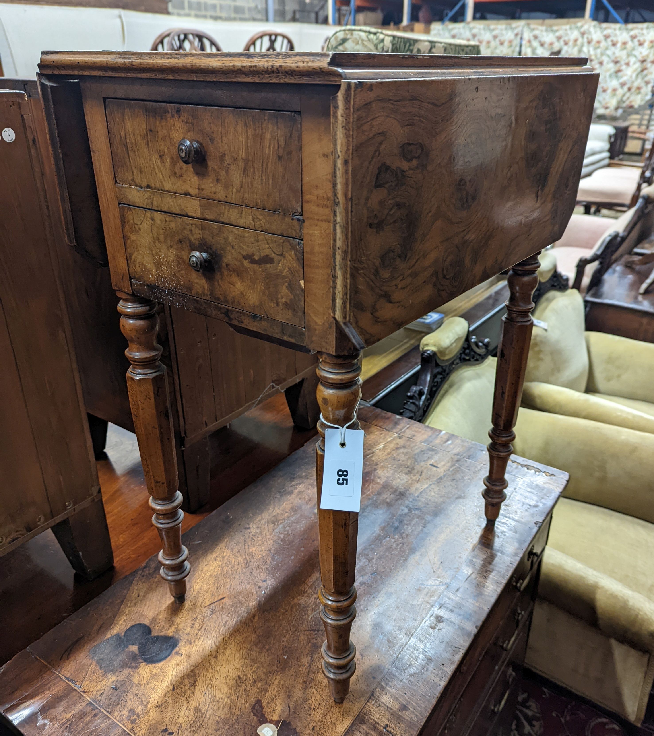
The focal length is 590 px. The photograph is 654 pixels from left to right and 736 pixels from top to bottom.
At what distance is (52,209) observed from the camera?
1.18 m

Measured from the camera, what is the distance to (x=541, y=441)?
65.2 inches

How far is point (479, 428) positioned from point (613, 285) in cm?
146

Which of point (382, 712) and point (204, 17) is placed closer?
point (382, 712)

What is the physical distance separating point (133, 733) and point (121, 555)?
0.68m

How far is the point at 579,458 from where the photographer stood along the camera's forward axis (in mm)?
1598

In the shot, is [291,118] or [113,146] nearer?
[291,118]

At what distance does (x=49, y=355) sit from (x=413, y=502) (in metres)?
0.74

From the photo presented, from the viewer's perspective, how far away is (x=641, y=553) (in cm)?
143

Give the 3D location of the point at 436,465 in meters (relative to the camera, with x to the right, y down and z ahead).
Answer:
(0.23, 0.21, 1.25)

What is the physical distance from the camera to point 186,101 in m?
0.60

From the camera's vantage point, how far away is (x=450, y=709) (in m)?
0.88

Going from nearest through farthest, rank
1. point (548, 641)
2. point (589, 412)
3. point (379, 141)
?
point (379, 141), point (548, 641), point (589, 412)

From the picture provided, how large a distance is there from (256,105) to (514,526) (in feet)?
2.89

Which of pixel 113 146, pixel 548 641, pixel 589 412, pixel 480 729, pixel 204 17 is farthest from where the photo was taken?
pixel 204 17

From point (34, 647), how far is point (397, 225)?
2.58 ft

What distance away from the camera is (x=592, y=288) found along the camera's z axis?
264 cm

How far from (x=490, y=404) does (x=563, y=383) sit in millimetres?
454

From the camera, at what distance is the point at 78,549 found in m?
1.25

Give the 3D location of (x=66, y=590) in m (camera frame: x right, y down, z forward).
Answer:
(-0.57, 0.49, 1.28)

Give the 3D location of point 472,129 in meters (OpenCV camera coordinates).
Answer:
(0.15, -0.25, 0.62)

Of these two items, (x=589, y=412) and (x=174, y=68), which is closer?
(x=174, y=68)

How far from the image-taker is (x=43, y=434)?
1.09 metres
